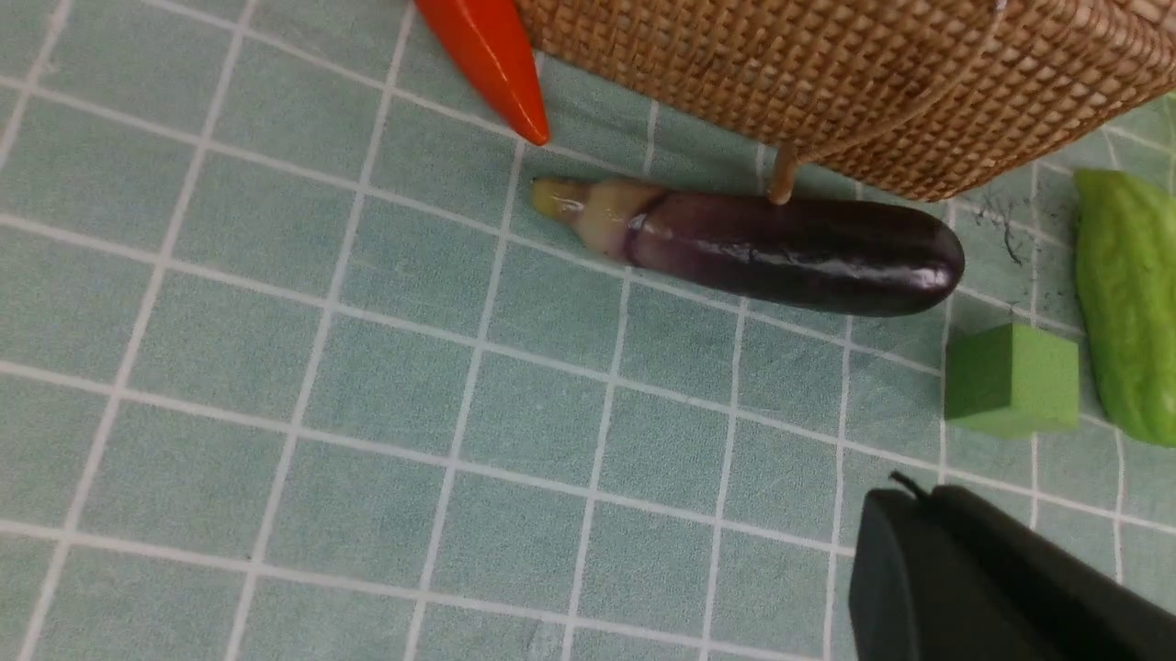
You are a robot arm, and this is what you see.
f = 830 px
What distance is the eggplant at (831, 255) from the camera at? ~28.8 cm
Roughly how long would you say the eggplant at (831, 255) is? ~13.8 cm
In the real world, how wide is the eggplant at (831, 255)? ~3.5 cm
